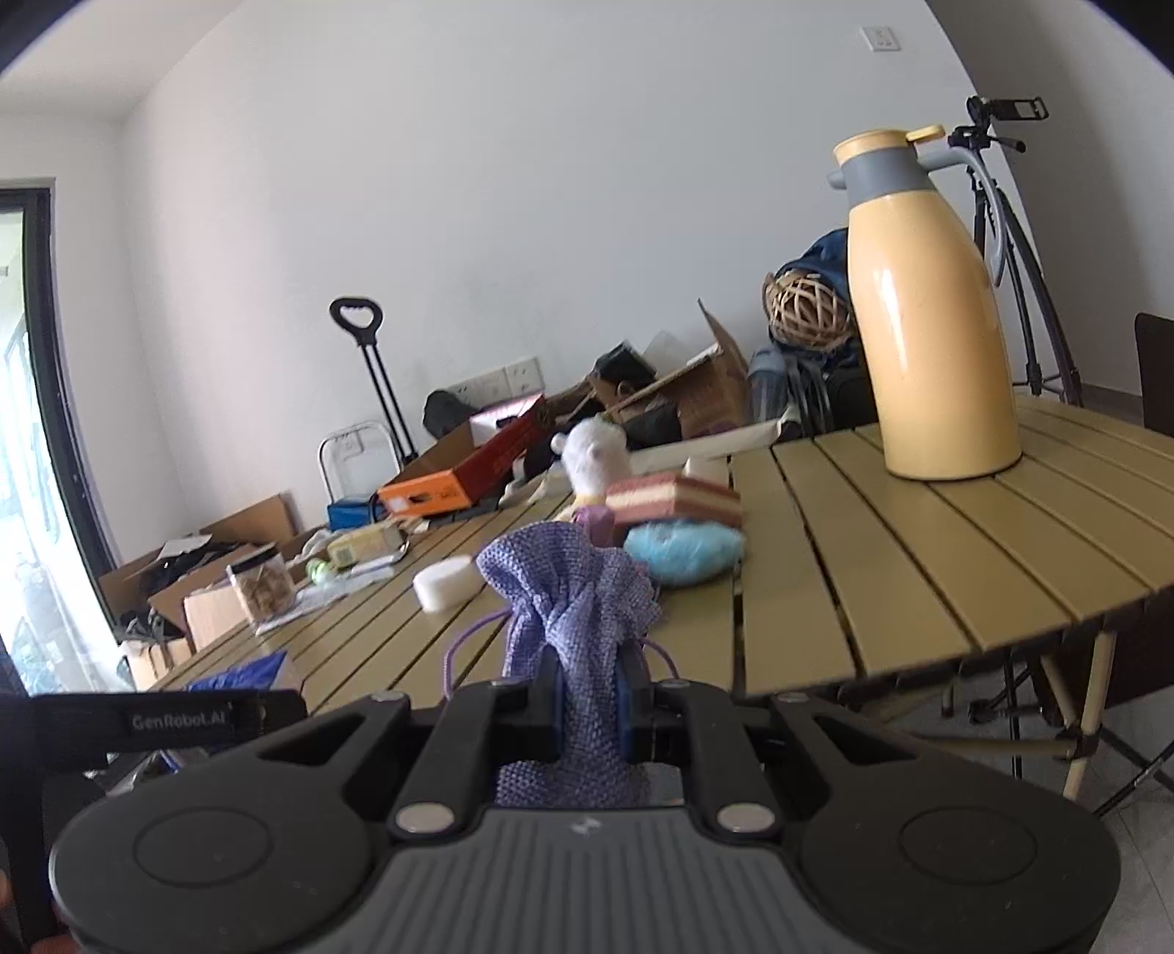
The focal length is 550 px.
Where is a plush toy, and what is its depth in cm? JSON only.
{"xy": [593, 452], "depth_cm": 44.5}
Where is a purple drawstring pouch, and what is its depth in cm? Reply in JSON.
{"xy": [580, 597], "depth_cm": 13.6}
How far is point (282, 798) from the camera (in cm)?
5.4
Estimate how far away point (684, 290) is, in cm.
120.2
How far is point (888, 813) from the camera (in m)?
0.05
